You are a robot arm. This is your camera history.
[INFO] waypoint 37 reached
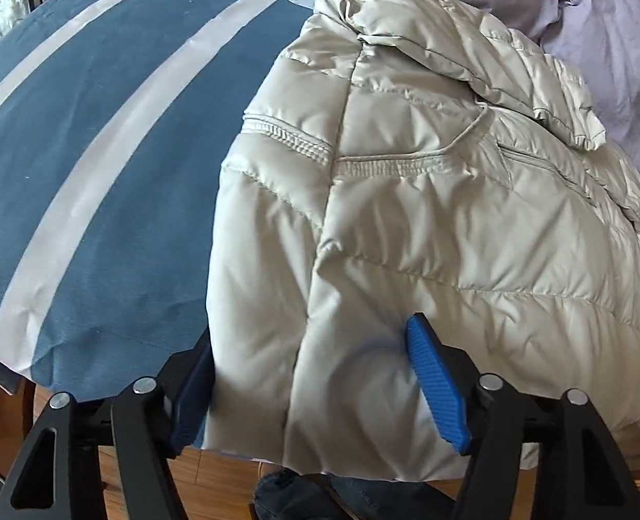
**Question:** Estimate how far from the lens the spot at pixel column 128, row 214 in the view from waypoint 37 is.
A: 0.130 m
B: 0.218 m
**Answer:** A: 0.130 m

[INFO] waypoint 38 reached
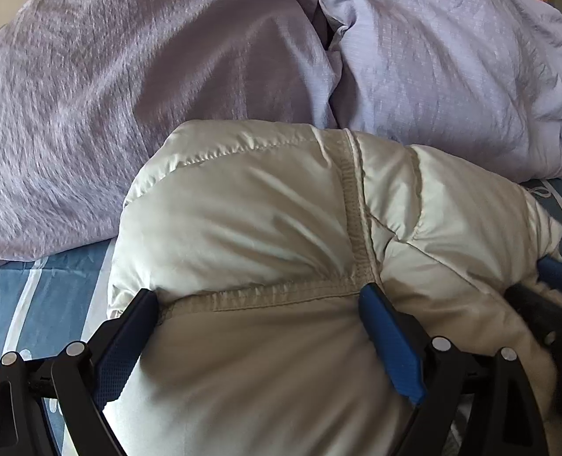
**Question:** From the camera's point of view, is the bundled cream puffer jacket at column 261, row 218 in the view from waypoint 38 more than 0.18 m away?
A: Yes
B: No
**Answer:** B: No

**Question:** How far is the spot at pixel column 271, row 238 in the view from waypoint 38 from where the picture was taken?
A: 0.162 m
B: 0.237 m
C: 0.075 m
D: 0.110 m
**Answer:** D: 0.110 m

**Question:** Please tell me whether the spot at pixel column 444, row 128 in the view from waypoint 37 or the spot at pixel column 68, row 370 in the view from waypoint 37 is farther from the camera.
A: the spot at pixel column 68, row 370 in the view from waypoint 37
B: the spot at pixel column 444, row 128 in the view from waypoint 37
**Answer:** B: the spot at pixel column 444, row 128 in the view from waypoint 37

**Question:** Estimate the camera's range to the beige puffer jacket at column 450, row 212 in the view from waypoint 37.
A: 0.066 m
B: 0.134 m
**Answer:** B: 0.134 m

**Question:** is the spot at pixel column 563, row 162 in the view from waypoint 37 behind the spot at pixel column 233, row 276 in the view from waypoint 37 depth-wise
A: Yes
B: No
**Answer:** A: Yes

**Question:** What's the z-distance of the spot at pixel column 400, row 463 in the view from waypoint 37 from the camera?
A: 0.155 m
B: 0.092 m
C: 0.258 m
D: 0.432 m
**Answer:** B: 0.092 m

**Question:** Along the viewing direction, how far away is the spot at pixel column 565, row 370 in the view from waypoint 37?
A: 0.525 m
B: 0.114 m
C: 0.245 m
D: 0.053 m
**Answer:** B: 0.114 m

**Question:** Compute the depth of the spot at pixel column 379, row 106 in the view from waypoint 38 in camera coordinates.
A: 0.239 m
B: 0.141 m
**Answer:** A: 0.239 m

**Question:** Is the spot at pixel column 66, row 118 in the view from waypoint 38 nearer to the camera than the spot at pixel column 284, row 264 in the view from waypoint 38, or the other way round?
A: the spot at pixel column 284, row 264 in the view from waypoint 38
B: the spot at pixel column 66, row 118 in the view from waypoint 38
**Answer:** A: the spot at pixel column 284, row 264 in the view from waypoint 38

